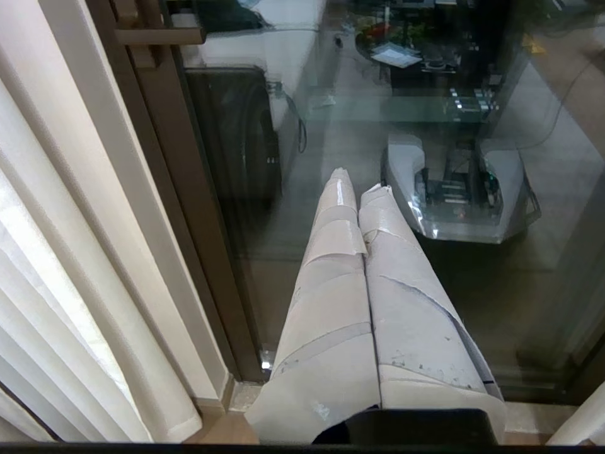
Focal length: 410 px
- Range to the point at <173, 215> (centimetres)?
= 83.2
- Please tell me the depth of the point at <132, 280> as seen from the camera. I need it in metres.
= 0.831
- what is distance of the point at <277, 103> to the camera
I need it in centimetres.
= 67.3
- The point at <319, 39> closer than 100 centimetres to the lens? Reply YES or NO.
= YES
